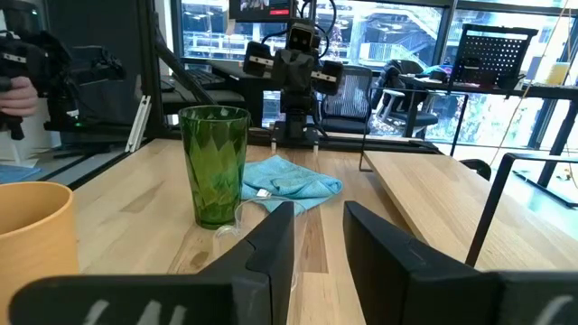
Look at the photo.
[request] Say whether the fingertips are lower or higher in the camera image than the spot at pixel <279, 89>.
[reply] lower
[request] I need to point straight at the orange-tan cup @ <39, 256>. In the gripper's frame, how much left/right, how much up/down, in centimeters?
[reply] left: 17.6 cm, down: 6.7 cm
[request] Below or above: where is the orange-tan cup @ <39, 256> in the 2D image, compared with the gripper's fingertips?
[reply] below
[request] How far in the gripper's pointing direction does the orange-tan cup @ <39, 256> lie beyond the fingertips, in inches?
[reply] 2.3 in
